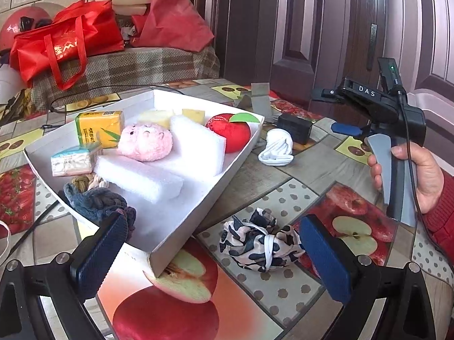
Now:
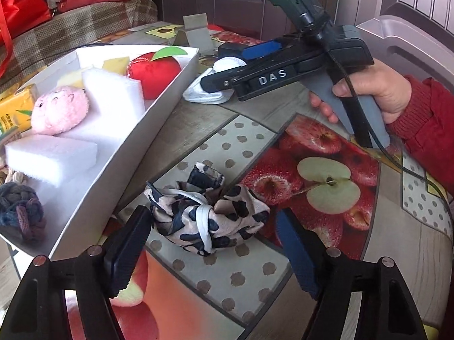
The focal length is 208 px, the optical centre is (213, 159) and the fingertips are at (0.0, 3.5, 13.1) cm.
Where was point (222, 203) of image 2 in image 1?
[280, 234]
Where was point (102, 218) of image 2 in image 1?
[186, 236]
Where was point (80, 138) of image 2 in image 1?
[168, 171]
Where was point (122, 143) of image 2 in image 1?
[214, 184]
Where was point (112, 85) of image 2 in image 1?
[202, 137]
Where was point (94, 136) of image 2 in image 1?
[178, 172]
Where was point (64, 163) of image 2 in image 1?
[163, 188]
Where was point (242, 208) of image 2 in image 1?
[291, 240]
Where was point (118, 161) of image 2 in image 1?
[210, 197]
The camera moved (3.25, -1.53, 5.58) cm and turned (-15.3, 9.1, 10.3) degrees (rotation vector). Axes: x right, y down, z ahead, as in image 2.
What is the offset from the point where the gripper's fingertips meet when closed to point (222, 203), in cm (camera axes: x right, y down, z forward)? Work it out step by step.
In image 1: (280, 234)
Lens distortion: too large to triangulate
Depth by eye ≈ 10.7 cm
Right of the camera = (x − centre x) × depth ÷ focal length = (222 − 213) × 10.7 ÷ 208 = 0.5 cm
Down from the camera = (y − centre y) × depth ÷ focal length = (203 − 159) × 10.7 ÷ 208 = 2.3 cm
Offset = (right, down, depth) − fingertips = (0.5, 2.3, 10.7) − (0.0, 3.5, 13.1) = (0.5, -1.2, -2.4) cm
If I closed now, would that point be between the fingertips? maybe
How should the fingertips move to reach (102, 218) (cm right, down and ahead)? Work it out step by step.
In image 1: (186, 236)
Lens distortion: too large to triangulate
Depth by eye ≈ 12.2 cm
Right of the camera ≈ -7.4 cm
Down from the camera ≈ 4.0 cm
Offset = (right, down, depth) − fingertips = (-7.4, 4.0, 12.2) − (0.0, 3.5, 13.1) = (-7.4, 0.5, -0.9) cm
If I closed now, would that point be between the fingertips? no
